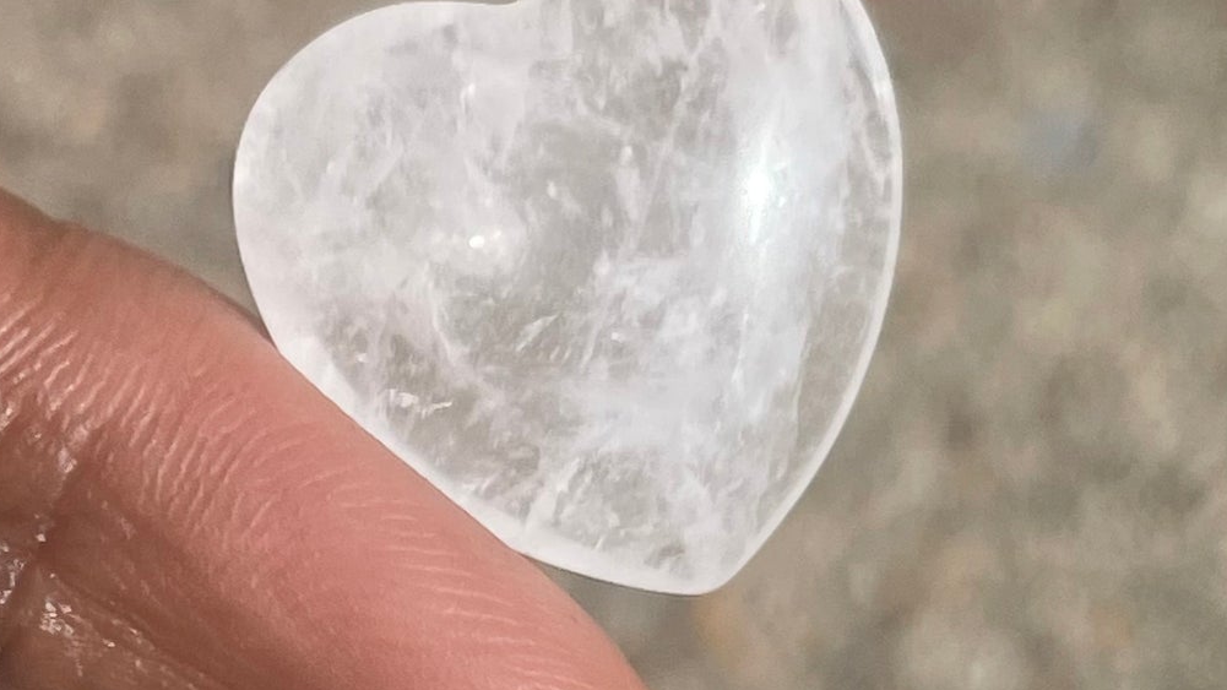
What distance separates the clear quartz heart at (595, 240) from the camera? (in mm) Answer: Roughly 120 millimeters from the viewpoint.
